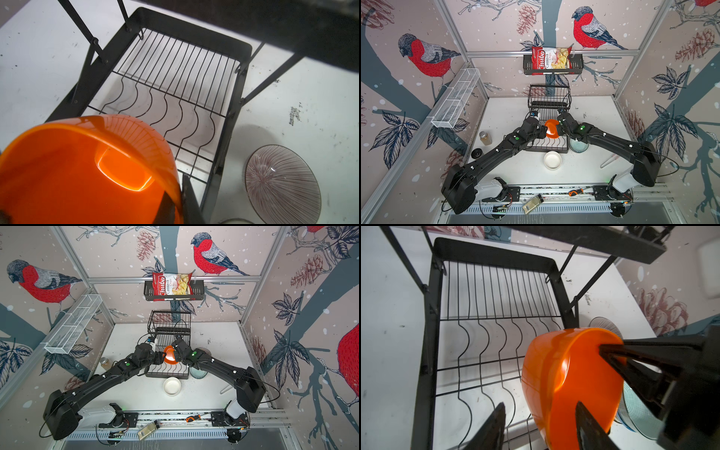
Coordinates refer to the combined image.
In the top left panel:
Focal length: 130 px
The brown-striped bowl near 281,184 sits 228 millimetres from the camera.
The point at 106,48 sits 254 millimetres from the camera.
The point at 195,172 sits 230 millimetres from the camera.
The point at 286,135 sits 279 millimetres from the camera.
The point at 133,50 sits 323 millimetres from the camera.
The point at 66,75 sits 314 millimetres from the camera.
